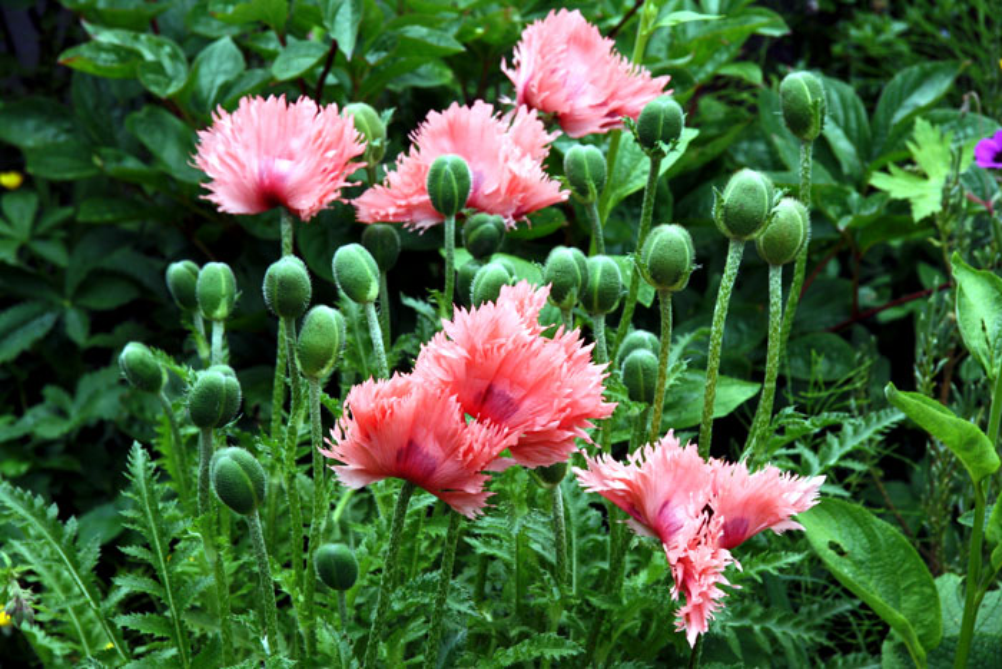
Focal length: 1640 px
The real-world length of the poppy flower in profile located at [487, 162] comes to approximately 113 mm.
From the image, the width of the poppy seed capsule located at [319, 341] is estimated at 21 mm.
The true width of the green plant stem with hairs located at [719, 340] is 6 mm.
